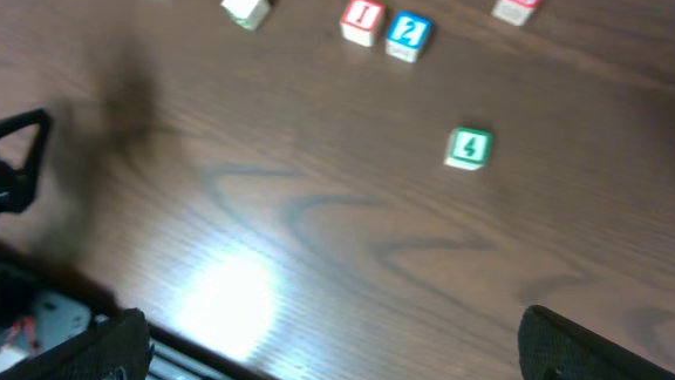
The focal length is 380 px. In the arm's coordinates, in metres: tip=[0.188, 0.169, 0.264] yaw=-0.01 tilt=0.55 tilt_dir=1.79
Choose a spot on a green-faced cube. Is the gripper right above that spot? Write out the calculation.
Green-faced cube: pixel (468, 151)
Spot straight below the gripper: (368, 263)
Gap right in the image ≈ 0.089 m
Gap up in the image ≈ 0.100 m
Image right, in the arm's axes = (cos(yaw), sin(yaw)) = (cos(-0.01), sin(-0.01)) = (1.000, -0.010)
Image up, in the arm's axes = (-sin(yaw), cos(yaw)) = (0.010, 1.000)
Move = gap right × image right + gap up × image up = 0.089 × (1.000, -0.010) + 0.100 × (0.010, 1.000) = (0.090, 0.099) m
New position = tip + move = (0.188, 0.169) + (0.090, 0.099) = (0.278, 0.268) m
Length of the move = √(0.090² + 0.099²) = 0.134 m
Lined up (within 0.02 m)? 0.134 ≥ 0.02, so no
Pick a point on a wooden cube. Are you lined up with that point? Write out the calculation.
Wooden cube: pixel (250, 11)
Spot straight below the gripper: (368, 263)
Gap right in the image ≈ -0.113 m
Gap up in the image ≈ 0.246 m
Image right, in the arm's axes = (cos(yaw), sin(yaw)) = (cos(-0.01), sin(-0.01)) = (1.000, -0.010)
Image up, in the arm's axes = (-sin(yaw), cos(yaw)) = (0.010, 1.000)
Move = gap right × image right + gap up × image up = -0.113 × (1.000, -0.010) + 0.246 × (0.010, 1.000) = (-0.111, 0.247) m
New position = tip + move = (0.188, 0.169) + (-0.111, 0.247) = (0.077, 0.416) m
Length of the move = √((-0.111)² + 0.247²) = 0.271 m
Lined up (within 0.02 m)? 0.271 ≥ 0.02, so no
